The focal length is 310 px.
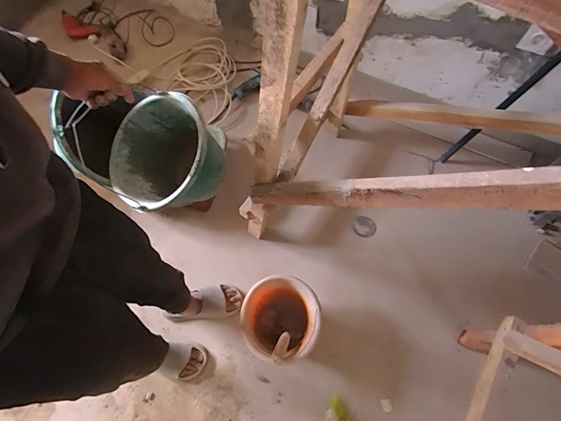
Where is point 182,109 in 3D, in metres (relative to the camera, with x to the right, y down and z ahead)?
(-0.226, -0.232, 0.720)

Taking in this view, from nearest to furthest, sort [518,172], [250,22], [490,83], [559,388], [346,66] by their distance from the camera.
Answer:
[518,172] → [346,66] → [559,388] → [490,83] → [250,22]

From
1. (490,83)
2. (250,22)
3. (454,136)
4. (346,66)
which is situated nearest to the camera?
(346,66)

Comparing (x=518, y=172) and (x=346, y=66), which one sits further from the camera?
(x=346, y=66)

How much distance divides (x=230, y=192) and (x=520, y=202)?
1.026 meters

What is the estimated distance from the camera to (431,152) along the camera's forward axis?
1.286 m

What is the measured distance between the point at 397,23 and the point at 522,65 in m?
0.427

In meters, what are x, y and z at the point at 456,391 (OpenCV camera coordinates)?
(0.546, 0.563, 0.976)

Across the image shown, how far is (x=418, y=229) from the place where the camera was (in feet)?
3.742

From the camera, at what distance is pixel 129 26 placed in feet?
5.093

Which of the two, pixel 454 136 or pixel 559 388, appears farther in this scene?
pixel 454 136

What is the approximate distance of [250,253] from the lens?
1171 millimetres

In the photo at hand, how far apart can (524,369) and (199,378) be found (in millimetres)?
1057

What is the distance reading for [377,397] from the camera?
3.344 feet

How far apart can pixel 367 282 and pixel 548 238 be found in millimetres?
691

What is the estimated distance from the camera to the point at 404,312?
109.4 cm

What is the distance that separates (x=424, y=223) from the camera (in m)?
1.131

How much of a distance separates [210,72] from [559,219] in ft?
5.014

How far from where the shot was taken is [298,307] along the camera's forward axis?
3.567ft

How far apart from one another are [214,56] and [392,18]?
2.692ft

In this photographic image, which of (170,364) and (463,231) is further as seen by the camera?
(463,231)

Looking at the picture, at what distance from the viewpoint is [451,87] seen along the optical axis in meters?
1.226

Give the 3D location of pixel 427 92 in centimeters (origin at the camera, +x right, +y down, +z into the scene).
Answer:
(60.4, -48.6, 129.3)
